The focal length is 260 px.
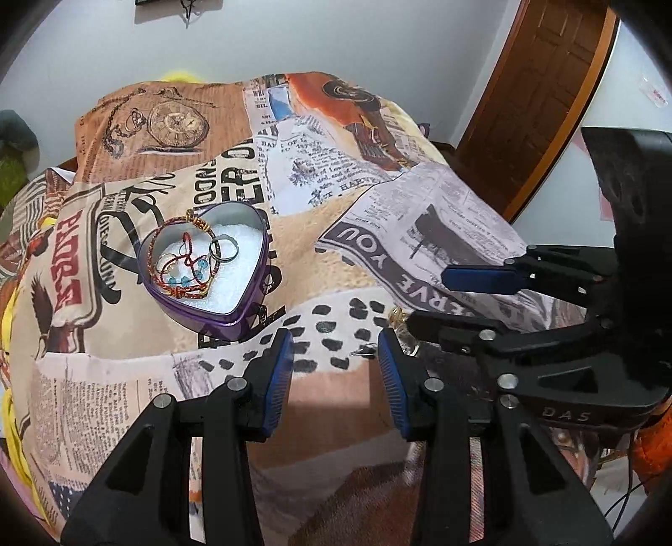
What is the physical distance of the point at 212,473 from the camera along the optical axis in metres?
0.042

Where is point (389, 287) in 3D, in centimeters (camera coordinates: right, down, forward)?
(3.6, 1.1, 17.2)

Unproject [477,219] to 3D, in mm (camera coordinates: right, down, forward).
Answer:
(181, -66, 292)

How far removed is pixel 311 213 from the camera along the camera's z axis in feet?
0.756

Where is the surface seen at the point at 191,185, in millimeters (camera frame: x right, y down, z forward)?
(-147, -87, 221)

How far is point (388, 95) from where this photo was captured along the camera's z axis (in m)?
1.377

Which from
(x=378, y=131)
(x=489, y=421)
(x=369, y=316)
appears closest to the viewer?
(x=489, y=421)

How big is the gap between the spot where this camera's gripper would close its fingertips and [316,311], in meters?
0.022

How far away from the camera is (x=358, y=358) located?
0.134 m

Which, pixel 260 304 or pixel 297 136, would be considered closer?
pixel 260 304

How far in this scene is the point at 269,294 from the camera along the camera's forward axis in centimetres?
18.2

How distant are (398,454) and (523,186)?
4.267ft

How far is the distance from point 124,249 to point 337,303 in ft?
0.625

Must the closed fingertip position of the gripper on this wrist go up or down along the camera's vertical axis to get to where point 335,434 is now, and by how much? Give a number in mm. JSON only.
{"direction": "down", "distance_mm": 41}

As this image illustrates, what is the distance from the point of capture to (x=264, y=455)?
95 mm

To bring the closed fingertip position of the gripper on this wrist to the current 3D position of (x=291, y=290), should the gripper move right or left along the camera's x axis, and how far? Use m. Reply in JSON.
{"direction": "left", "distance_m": 0.030}

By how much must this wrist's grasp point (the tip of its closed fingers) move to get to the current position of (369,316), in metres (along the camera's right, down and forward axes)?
(0.020, -0.007, 0.021)

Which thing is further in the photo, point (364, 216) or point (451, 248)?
point (451, 248)

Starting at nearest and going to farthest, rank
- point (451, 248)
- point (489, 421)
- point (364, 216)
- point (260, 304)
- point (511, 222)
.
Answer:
point (489, 421), point (260, 304), point (364, 216), point (451, 248), point (511, 222)

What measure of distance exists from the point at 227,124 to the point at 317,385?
526 millimetres

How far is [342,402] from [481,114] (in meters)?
2.234

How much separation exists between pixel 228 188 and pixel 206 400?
215 mm

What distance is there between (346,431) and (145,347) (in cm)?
14.4

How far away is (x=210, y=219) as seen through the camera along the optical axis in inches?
7.05

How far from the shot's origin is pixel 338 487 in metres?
0.082

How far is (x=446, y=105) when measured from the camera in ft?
5.140
